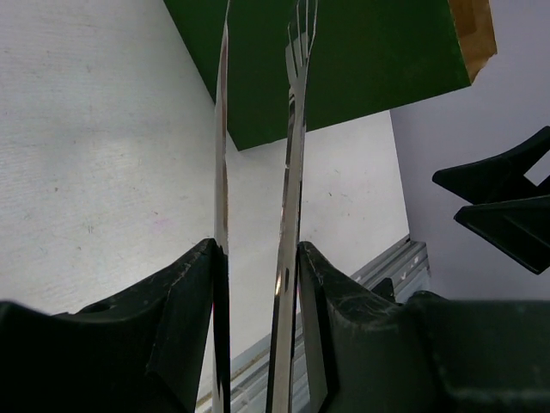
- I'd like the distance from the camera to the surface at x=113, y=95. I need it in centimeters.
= 33.2
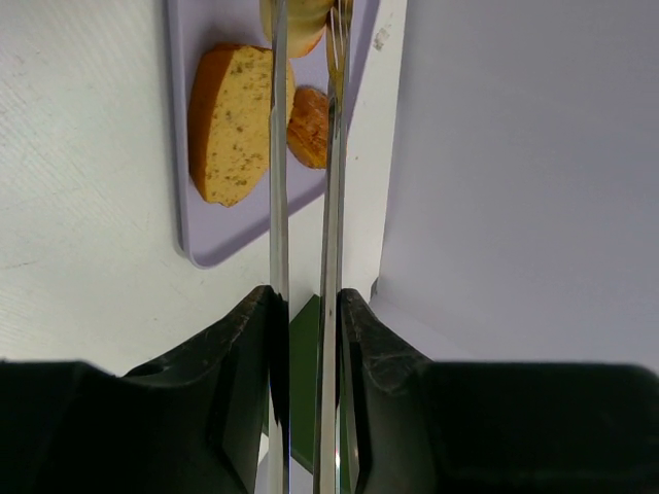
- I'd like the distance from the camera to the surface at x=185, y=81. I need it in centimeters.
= 23.9
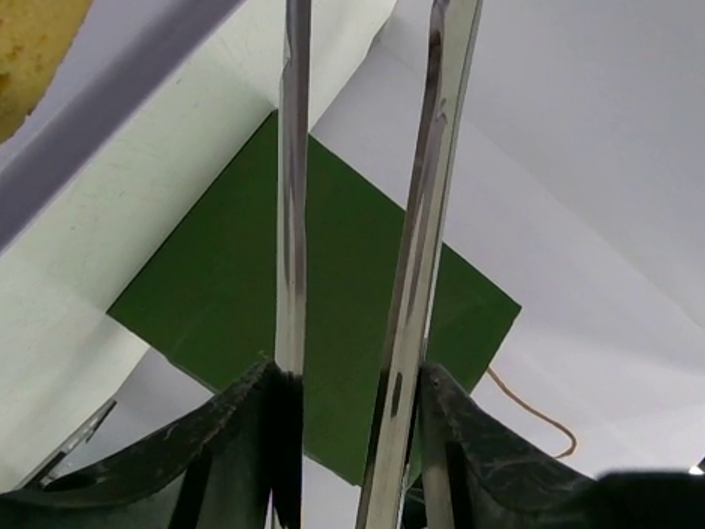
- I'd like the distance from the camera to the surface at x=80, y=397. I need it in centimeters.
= 60.8
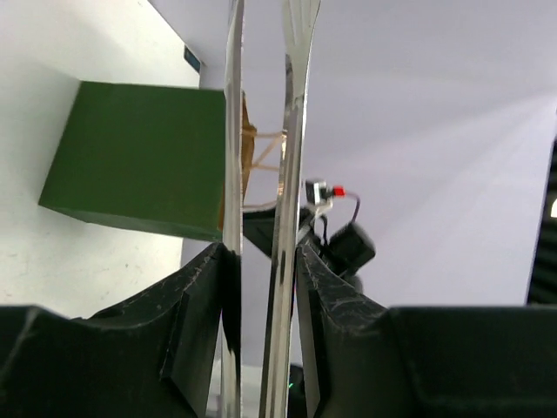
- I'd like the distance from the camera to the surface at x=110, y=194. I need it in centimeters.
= 47.5
